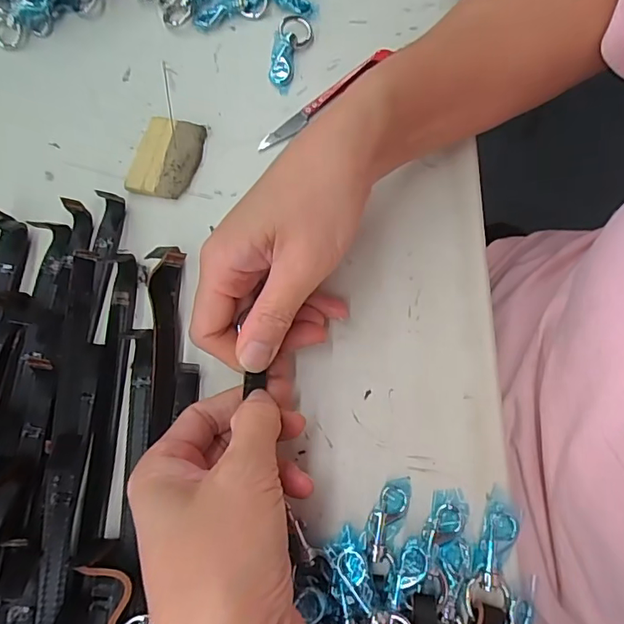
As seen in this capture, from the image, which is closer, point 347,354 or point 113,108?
point 347,354

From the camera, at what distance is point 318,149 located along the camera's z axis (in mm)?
221

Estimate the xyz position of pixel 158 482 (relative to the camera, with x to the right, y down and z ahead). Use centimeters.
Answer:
(-6.0, 6.6, 19.0)

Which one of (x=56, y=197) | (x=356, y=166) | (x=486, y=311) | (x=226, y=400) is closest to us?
(x=356, y=166)

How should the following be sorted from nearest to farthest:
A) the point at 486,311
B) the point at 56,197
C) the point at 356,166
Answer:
the point at 356,166 → the point at 486,311 → the point at 56,197

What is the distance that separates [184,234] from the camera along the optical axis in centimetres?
30.1

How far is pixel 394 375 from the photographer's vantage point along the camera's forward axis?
26.8 cm

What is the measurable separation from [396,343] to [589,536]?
0.129 meters

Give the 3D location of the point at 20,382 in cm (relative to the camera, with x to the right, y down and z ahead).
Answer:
(-16.1, 3.9, 27.2)

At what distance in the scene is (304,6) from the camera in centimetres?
33.7

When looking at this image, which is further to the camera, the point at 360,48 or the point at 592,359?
the point at 360,48

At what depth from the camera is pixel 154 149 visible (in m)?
0.311

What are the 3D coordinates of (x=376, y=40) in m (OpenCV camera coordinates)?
(0.043, -0.182, 0.329)

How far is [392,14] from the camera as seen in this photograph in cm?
33.7

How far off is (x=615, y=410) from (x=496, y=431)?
0.056 metres

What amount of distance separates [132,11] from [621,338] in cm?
37.7

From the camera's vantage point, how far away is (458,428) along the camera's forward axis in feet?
0.846

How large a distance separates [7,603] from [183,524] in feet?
0.435

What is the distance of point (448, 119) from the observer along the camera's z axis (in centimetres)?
26.8

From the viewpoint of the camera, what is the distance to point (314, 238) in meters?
0.220

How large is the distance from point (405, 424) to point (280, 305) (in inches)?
3.78

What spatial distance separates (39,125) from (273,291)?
226mm
